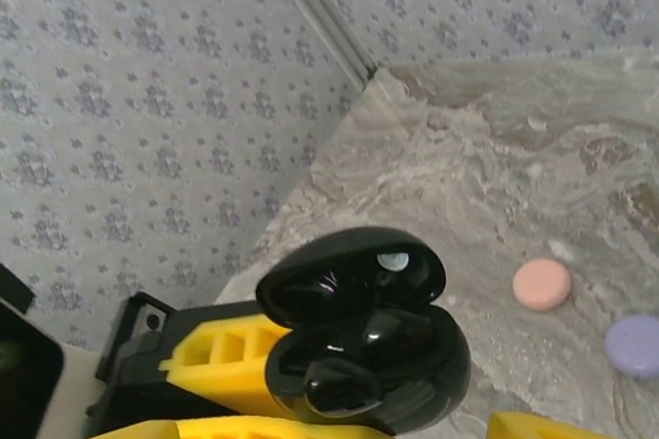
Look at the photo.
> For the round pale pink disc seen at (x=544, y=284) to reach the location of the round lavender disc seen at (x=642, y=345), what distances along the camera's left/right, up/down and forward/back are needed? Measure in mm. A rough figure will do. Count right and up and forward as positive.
42, -40, -74
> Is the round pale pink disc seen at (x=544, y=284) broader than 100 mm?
No.
